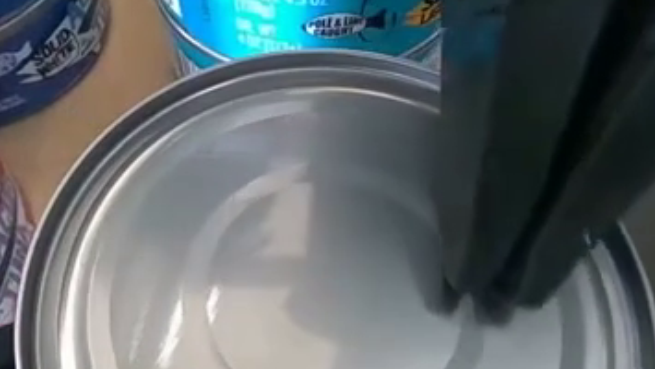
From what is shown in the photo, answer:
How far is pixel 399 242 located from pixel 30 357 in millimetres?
57

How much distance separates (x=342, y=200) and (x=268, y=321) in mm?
23

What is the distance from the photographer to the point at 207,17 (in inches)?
5.02

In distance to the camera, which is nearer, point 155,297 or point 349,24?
point 155,297

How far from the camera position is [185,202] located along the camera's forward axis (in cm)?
9.6

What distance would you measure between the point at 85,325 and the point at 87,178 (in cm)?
2.2

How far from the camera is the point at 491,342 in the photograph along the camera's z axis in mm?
89

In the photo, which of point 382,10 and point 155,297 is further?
point 382,10

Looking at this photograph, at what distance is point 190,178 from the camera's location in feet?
0.317

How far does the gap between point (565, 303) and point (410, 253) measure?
0.023 meters

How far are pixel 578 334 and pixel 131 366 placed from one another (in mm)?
64

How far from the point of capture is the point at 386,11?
12.2 centimetres

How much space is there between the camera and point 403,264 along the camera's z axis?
94 mm

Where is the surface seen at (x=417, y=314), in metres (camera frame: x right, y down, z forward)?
(0.013, 0.020, 0.091)

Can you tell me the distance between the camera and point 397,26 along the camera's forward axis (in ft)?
0.415

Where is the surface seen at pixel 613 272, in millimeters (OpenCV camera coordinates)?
(40, 13, 88)

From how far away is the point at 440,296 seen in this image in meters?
0.092

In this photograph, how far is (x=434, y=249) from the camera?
94 mm

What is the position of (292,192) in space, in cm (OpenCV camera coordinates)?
(-0.6, 0.1, 10.0)

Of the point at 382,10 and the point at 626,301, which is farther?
the point at 382,10

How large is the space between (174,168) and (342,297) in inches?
1.33
